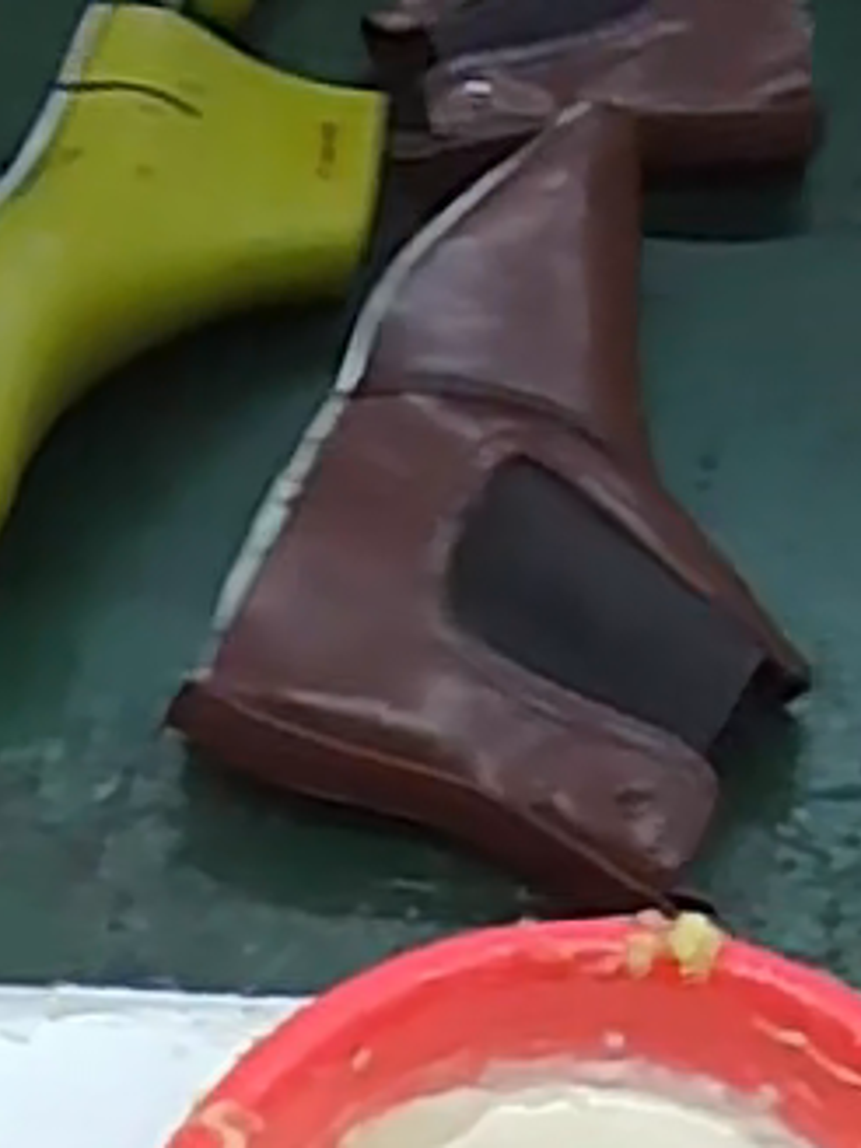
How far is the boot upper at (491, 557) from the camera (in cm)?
61.0
